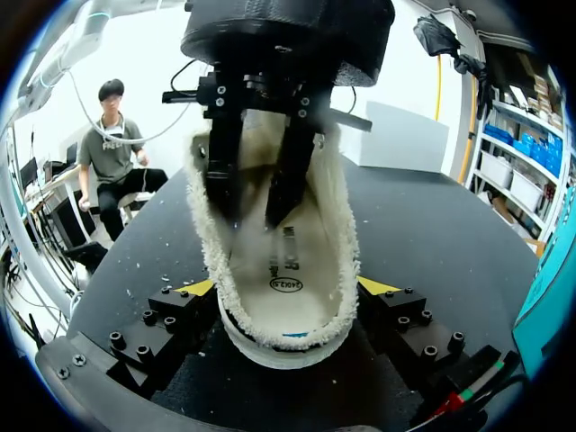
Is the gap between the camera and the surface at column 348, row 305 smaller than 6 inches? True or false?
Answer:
true
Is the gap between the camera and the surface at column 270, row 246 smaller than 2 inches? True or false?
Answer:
false
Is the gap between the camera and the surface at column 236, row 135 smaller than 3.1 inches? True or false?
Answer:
false
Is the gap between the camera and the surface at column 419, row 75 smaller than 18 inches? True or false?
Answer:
false
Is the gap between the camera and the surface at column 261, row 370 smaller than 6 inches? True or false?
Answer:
true
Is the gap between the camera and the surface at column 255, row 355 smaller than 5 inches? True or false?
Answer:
true
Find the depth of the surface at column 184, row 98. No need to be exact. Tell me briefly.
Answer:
Measured from the camera, the surface at column 184, row 98 is 3 inches away.
